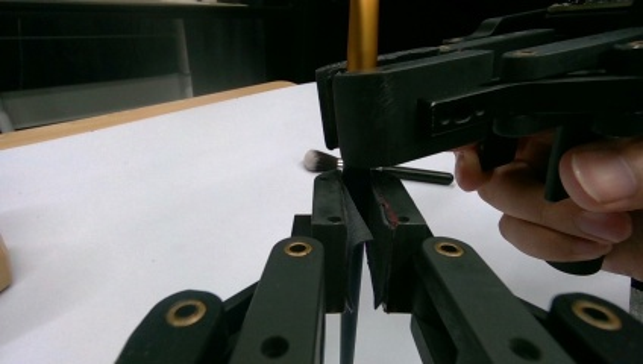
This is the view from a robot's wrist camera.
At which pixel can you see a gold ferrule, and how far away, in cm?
(363, 35), 9.6 centimetres
